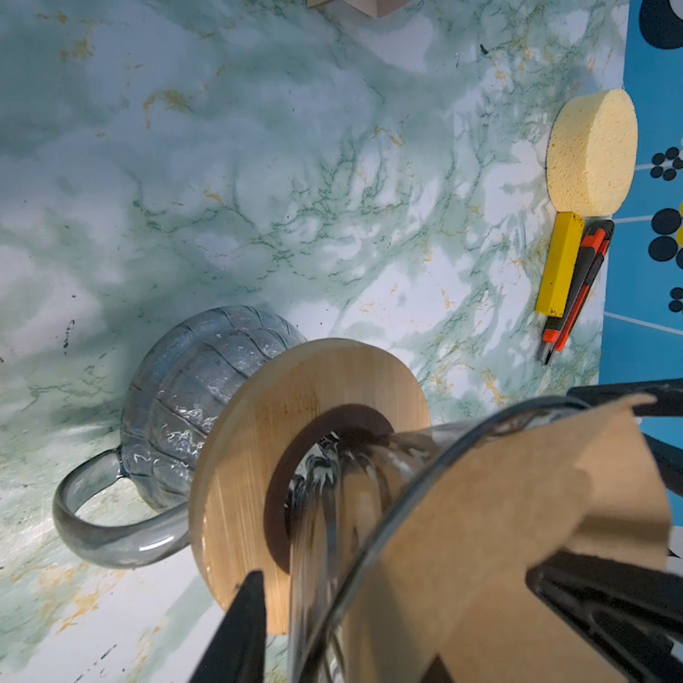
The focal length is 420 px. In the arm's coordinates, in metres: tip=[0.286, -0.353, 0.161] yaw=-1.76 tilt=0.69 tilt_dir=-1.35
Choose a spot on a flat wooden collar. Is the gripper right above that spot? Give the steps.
Flat wooden collar: pixel (250, 458)
Where the gripper would land: (232, 509)
Offset right in the picture ~ 0.006 m
Offset up in the picture ~ 0.014 m
Picture right, in the arm's axes = (cos(yaw), sin(yaw)) = (cos(-1.76), sin(-1.76)) = (-0.188, -0.982)
Picture up, in the arm's axes = (-sin(yaw), cos(yaw)) = (0.982, -0.188)
Move = offset right * picture right + offset up * picture up = 0.006 * (-0.188, -0.982) + 0.014 * (0.982, -0.188) = (0.013, -0.009) m
Goal = tip + move = (0.286, -0.353) + (0.013, -0.009) = (0.299, -0.362) m
Distance to move = sqrt(0.013**2 + (-0.009)**2) = 0.016 m
Lined up (within 0.02 m)? 0.016 < 0.02, so yes
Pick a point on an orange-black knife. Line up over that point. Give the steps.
Orange-black knife: pixel (580, 288)
Where the gripper would land: (232, 509)
Offset right in the picture ~ 0.425 m
Offset up in the picture ~ 0.038 m
Picture right, in the arm's axes = (cos(yaw), sin(yaw)) = (cos(-1.76), sin(-1.76)) = (-0.188, -0.982)
Picture up, in the arm's axes = (-sin(yaw), cos(yaw)) = (0.982, -0.188)
Move = offset right * picture right + offset up * picture up = 0.425 * (-0.188, -0.982) + 0.038 * (0.982, -0.188) = (-0.043, -0.424) m
Goal = tip + move = (0.286, -0.353) + (-0.043, -0.424) = (0.243, -0.777) m
Distance to move = sqrt((-0.043)**2 + (-0.424)**2) = 0.426 m
Lined up already (within 0.02 m)? 0.426 >= 0.02, so no
